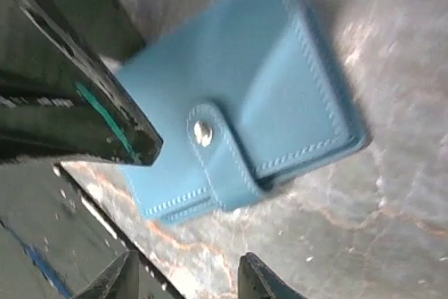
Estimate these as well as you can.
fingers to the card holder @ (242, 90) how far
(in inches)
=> around 2.8 in
